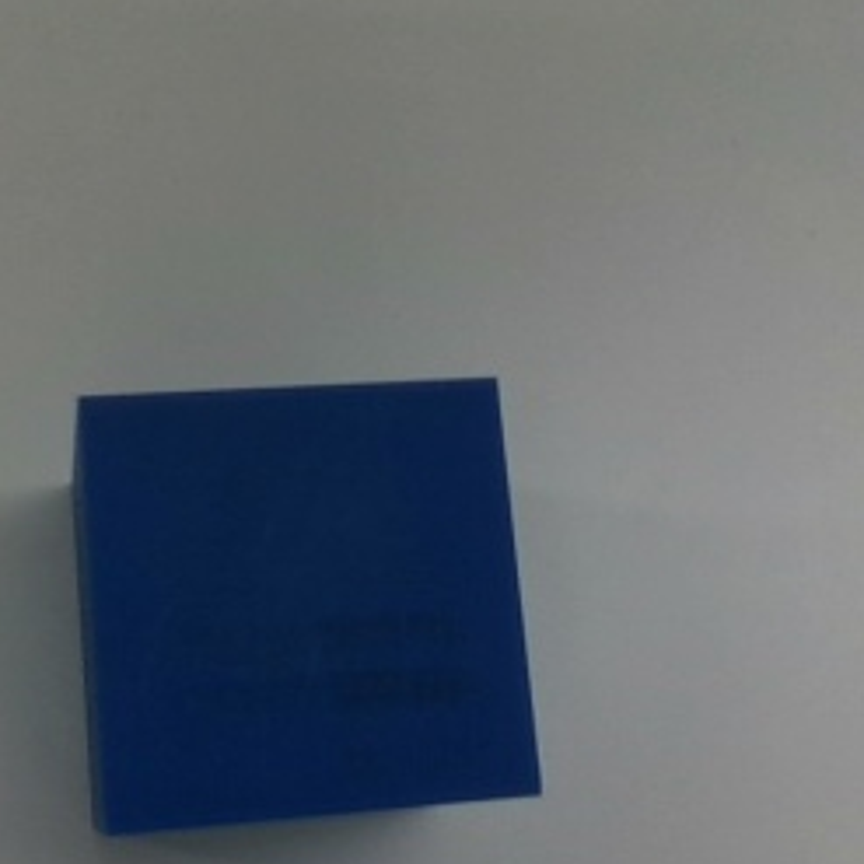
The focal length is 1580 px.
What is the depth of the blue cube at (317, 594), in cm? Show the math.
Physical span: about 5.1 cm
Endpoints: (87, 617), (515, 576)
Span in pixels = sqrt((515 - 87)^2 + (617 - 576)^2) = 430 px
Depth = focal length * physical span / span in pixels = 1580 * 5.1 / 430 = 18.7 cm
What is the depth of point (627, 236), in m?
0.25
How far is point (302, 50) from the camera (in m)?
0.25
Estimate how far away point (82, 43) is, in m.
0.24
